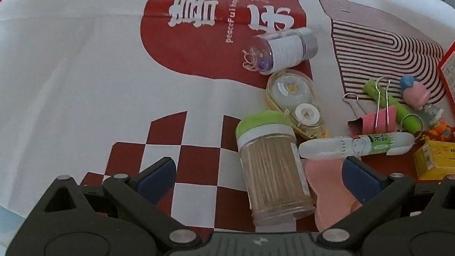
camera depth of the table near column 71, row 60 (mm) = 249
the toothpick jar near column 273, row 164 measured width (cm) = 4.1
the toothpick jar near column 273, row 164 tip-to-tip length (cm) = 8.3
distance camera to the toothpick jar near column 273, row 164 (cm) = 17.4
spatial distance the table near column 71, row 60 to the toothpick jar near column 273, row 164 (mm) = 261
